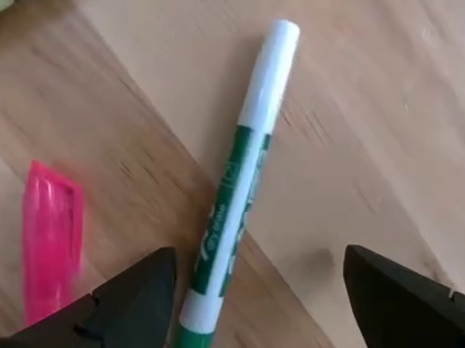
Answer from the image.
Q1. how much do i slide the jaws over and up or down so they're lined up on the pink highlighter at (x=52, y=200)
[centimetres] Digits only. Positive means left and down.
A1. [6.0, -2.0]

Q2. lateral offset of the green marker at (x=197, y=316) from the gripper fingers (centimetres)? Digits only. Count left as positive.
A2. 2.0

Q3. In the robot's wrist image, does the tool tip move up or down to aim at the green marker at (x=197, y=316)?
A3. down

